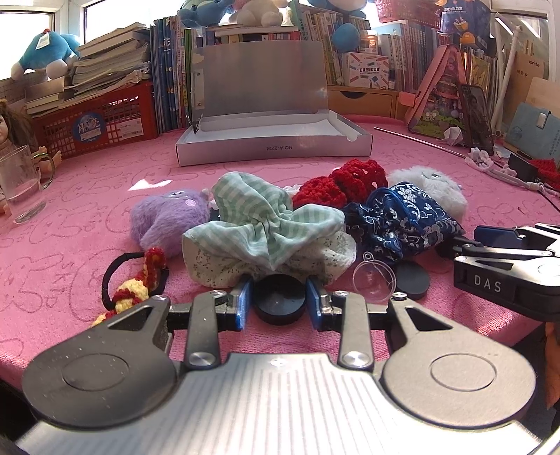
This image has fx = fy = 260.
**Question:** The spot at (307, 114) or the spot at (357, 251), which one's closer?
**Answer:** the spot at (357, 251)

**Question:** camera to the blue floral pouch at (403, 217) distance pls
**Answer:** 18.0 centimetres

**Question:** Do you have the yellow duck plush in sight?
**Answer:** no

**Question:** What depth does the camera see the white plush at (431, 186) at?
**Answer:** 22.2 centimetres

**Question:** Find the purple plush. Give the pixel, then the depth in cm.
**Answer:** (165, 217), 18.6 centimetres

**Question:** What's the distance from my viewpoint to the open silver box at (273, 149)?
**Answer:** 36.5 centimetres

